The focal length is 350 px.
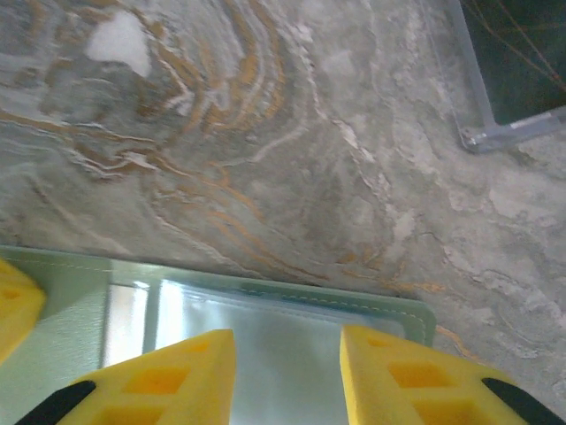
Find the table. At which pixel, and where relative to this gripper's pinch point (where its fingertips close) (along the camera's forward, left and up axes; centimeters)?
(292, 159), offset (1.3, -0.1, 5.2)

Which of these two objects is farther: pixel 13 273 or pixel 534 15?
pixel 13 273

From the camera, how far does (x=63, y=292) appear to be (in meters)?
0.115

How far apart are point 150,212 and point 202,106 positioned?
0.122 ft

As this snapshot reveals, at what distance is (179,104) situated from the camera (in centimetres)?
10.8

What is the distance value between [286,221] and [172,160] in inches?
1.60

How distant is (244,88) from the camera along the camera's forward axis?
0.106 meters

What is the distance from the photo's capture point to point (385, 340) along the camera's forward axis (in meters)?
0.081

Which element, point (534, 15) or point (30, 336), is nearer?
point (534, 15)

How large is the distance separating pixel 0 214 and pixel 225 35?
0.095 meters

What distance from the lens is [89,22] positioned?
0.109 m

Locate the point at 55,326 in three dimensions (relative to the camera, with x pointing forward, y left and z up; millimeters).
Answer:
(116, 77, -38)

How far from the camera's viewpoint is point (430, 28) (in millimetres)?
100

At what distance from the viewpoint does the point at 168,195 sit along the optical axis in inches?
4.32

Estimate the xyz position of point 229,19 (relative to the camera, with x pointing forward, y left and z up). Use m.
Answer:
(0.105, 0.017, 0.059)

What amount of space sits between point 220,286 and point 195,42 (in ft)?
0.251

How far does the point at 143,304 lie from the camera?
112mm
